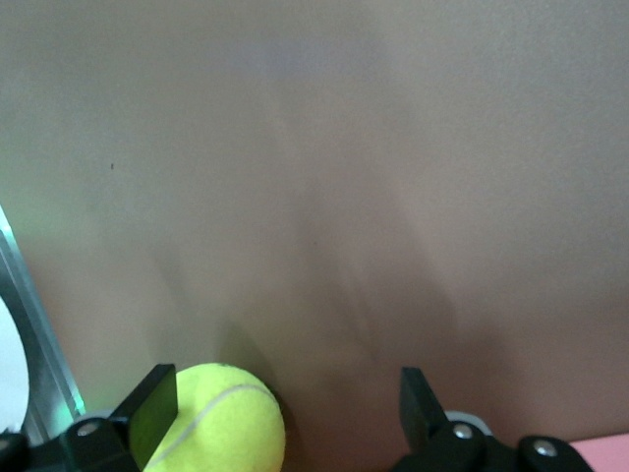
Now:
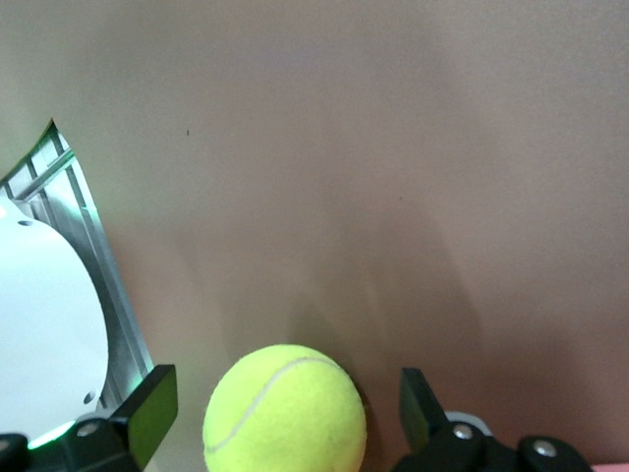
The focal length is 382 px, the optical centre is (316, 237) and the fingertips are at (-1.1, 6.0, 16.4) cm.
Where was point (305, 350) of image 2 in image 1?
[240, 375]
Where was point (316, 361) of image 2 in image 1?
[251, 389]
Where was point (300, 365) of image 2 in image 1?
[236, 393]
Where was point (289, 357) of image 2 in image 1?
[226, 384]
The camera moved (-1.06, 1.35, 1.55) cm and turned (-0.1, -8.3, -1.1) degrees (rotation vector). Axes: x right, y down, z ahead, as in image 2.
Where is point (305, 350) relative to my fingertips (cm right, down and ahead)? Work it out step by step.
In image 1: (240, 375)
Lens distortion: small
Without the rotation = (240, 375) rotated by (0.1, 8.3, 1.1) degrees = (294, 371)
Shift in y = 371 - 350 = 21 px
Pixels from centre = 371 - 237 = 134 px
Depth = (focal length * move down - pixels from centre * move ahead) / shift = (382 * 1.35 - 134 * 1.55) / 21 = (515.7 - 207.7) / 21 = 308 / 21 = 14.7 cm
Right of the camera = (x - centre x) * depth / focal length = (305 - 316) * 14.7 / 382 = -0.4 cm
Down from the camera = (y - centre y) * depth / focal length = (350 - 237) * 14.7 / 382 = 4.3 cm
From the fingertips = (right, down, depth) - fingertips = (-0.4, 4.3, 14.7) - (-1.1, 6.0, 16.4) = (0.7, -1.7, -1.7) cm
Between the fingers? maybe
